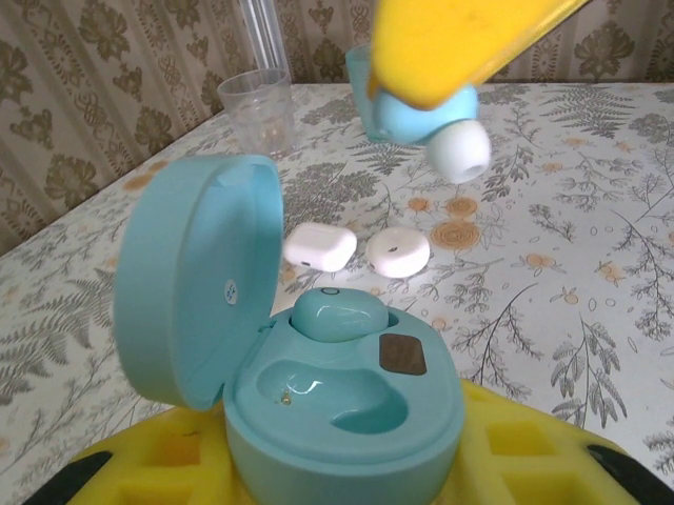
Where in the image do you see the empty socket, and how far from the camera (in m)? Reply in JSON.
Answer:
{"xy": [321, 392], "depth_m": 0.070}

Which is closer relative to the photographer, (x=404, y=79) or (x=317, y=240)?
(x=404, y=79)

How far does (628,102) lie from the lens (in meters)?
0.47

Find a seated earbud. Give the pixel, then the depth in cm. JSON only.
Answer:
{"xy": [337, 314], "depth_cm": 8.6}

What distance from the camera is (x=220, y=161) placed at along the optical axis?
0.06m

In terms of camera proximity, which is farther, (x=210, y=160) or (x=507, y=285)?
(x=507, y=285)

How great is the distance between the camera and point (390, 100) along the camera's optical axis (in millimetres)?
80

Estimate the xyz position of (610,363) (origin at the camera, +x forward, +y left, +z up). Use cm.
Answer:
(23.3, -15.5, -6.3)

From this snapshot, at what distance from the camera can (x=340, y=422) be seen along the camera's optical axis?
0.219ft

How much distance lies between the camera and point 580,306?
0.27 metres

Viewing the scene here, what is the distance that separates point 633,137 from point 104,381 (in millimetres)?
520

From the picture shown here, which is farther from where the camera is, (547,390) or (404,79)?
(547,390)

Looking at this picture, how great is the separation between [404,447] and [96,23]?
0.63 metres

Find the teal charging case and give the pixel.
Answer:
[348,422]

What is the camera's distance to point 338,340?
83mm

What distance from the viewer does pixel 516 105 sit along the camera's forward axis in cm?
50.8

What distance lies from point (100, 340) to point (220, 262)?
29.5 cm

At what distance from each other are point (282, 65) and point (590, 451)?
82.3cm

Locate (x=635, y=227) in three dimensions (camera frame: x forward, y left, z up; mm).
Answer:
(312, -227, 20)

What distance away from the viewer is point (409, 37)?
67 mm
